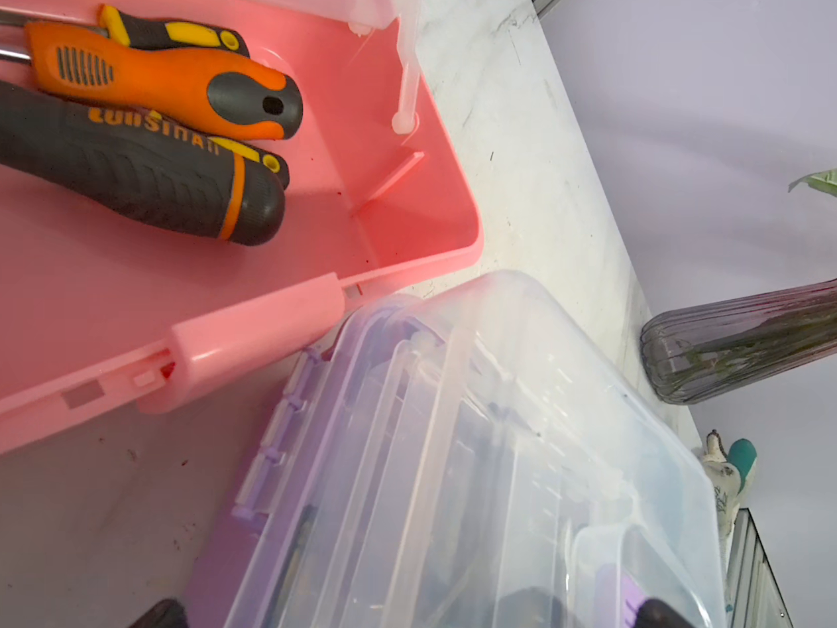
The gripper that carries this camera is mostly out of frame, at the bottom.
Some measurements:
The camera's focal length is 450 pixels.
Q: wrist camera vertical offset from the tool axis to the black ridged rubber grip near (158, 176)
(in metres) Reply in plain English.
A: About 0.075 m up.
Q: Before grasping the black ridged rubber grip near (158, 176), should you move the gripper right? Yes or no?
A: no
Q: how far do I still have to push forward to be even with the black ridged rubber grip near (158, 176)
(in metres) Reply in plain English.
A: Around 0.100 m forward.
